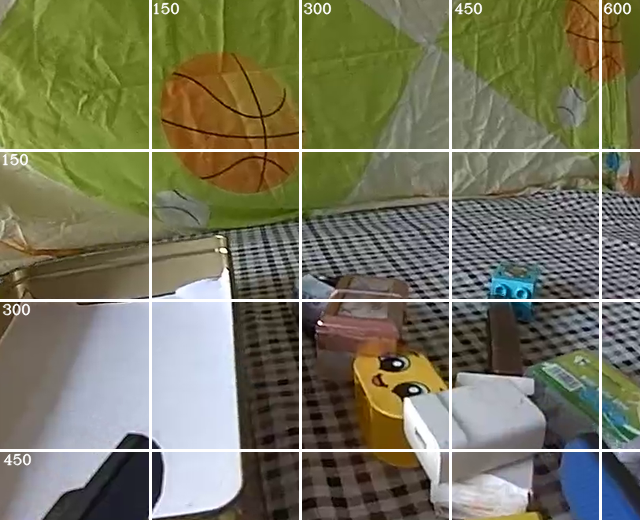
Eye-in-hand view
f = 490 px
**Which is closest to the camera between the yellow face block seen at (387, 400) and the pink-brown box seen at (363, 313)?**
the yellow face block

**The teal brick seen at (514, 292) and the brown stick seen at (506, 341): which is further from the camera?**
the teal brick

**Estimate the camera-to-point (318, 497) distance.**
18.8 cm

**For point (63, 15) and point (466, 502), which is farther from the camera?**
point (63, 15)

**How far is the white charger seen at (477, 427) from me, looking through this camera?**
16.1 cm

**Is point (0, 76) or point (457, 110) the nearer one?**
point (0, 76)

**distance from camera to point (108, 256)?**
38.5 cm

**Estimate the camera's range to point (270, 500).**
19.2 cm

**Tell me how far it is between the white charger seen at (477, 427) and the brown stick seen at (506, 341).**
11.1 cm

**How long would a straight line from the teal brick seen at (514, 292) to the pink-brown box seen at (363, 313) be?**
13.4 cm

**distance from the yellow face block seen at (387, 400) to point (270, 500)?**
7.0 cm

